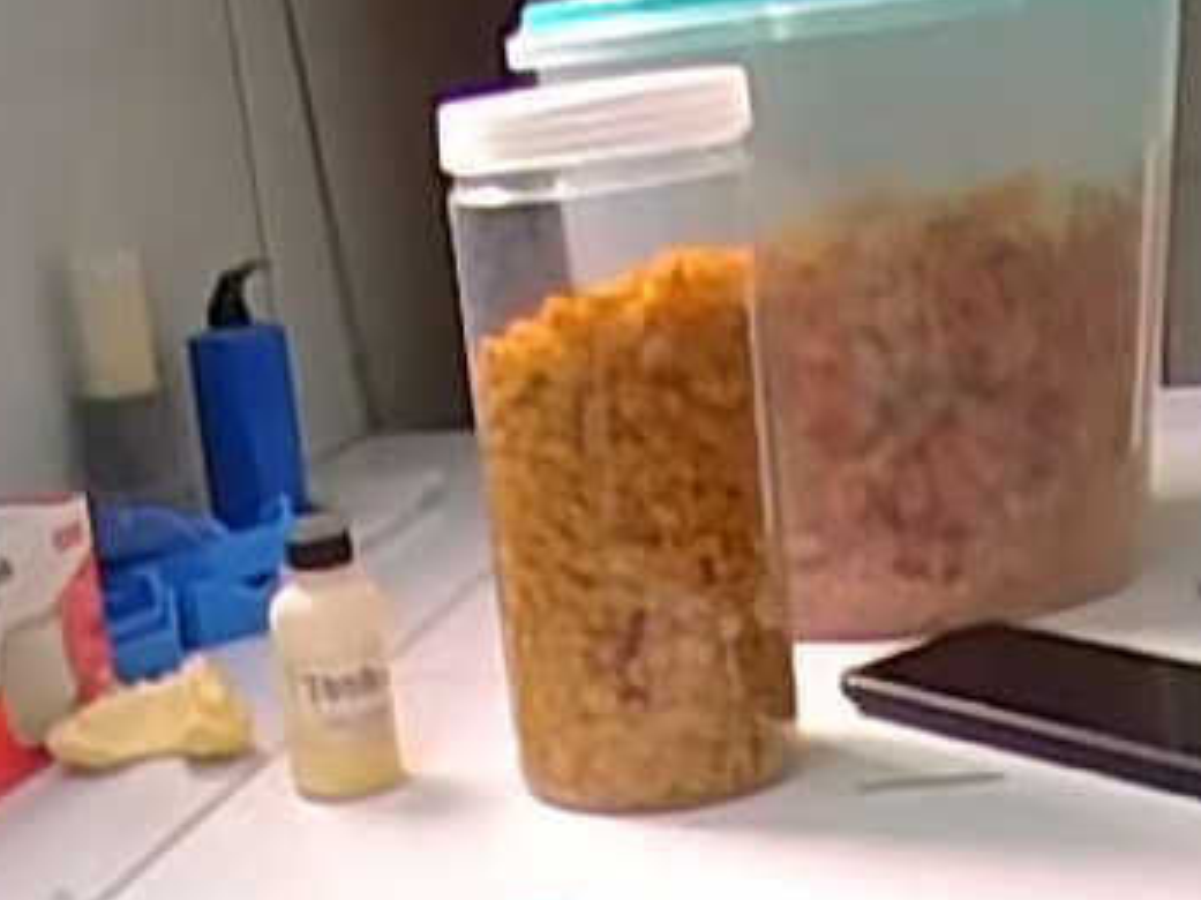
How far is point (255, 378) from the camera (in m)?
1.079
